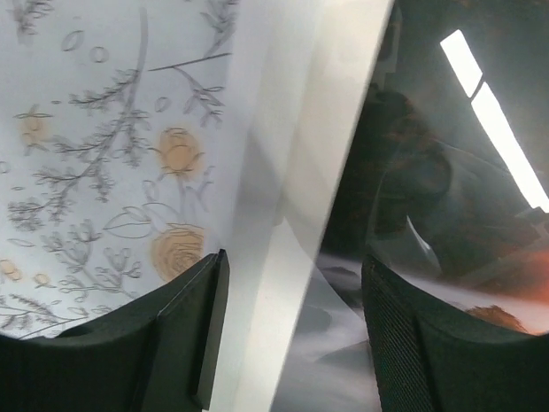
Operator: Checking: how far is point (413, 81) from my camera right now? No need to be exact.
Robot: around 5 in
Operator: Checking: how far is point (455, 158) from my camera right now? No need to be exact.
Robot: around 6 in
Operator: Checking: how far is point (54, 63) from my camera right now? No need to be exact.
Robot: around 6 in
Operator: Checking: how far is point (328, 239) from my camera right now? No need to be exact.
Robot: around 7 in
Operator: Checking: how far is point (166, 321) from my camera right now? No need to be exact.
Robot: around 3 in
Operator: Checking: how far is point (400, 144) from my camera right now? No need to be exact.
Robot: around 6 in
